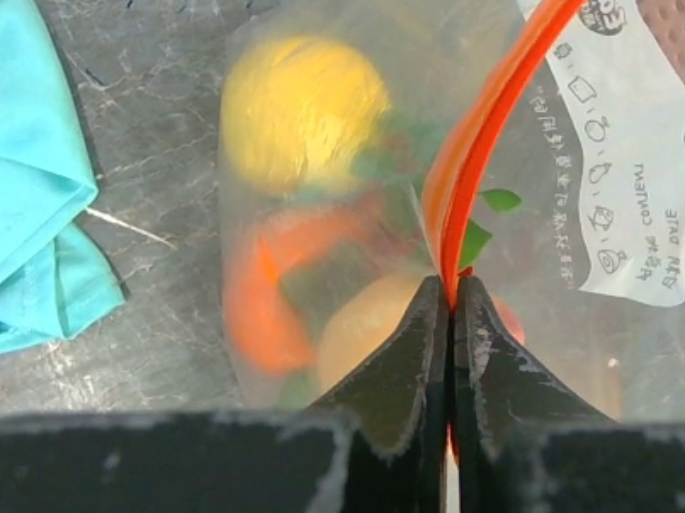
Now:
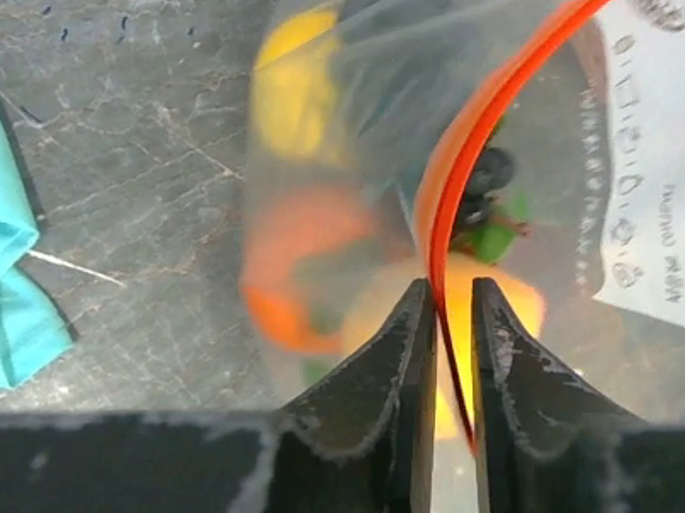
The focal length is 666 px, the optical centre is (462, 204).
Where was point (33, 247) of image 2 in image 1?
[91, 204]
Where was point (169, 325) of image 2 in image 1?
[215, 288]
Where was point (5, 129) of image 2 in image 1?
[71, 90]
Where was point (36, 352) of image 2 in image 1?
[89, 306]
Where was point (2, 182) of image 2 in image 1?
[66, 138]
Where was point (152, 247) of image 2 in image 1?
[202, 211]
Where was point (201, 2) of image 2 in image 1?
out of view
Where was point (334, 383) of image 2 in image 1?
on the gripper
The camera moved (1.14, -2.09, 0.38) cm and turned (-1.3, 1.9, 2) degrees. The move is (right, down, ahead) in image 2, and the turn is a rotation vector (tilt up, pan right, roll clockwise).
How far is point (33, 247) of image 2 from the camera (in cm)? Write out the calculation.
Same point in image 1: (91, 204)
Lens distortion: small
Corrected for the turn = (91, 204) rotated by (1.3, -1.9, -2) degrees = (61, 202)
Shift in y = 202 - 247 = -45 px
Pixels from centre = 202 - 204 = -2 px
Depth = (focal length * move down - pixels from centre * move ahead) / shift = (666 * (-2.09) - (-2) * 0.38) / (-45) = (-1391.94 - (-0.76)) / (-45) = -1391.18 / (-45) = 30.9 cm
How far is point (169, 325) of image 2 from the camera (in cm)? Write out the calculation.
Same point in image 1: (215, 288)
Lens distortion: small
Corrected for the turn = (215, 288) rotated by (1.3, -1.9, -2) degrees = (193, 283)
Shift in y = 283 - 325 = -42 px
Pixels from centre = 283 - 204 = 79 px
Depth = (focal length * move down - pixels from centre * move ahead) / shift = (666 * (-2.09) - 79 * 0.38) / (-42) = (-1391.94 - 30.02) / (-42) = -1421.96 / (-42) = 33.9 cm
